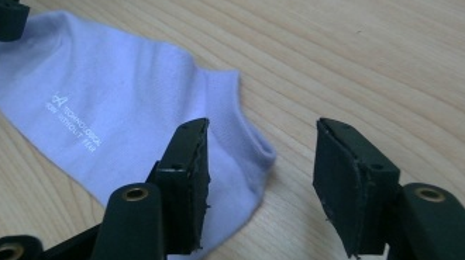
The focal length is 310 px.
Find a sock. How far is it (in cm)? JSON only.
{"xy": [96, 87], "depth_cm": 16.3}
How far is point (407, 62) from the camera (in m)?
0.157
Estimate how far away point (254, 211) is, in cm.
12.7
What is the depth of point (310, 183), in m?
0.130
